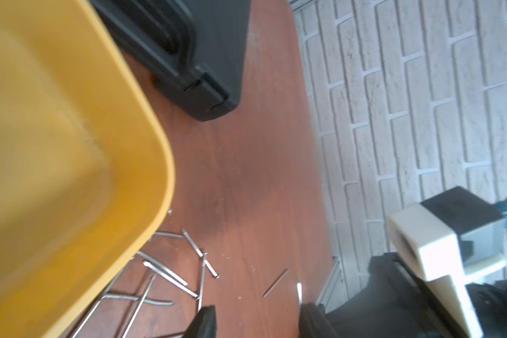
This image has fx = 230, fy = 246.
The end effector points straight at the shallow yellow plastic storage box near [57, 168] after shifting 13.9 cm left and 2.5 cm up.
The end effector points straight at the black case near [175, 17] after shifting 7.3 cm left and 11.8 cm up.
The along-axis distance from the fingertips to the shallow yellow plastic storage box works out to 8.3 cm.
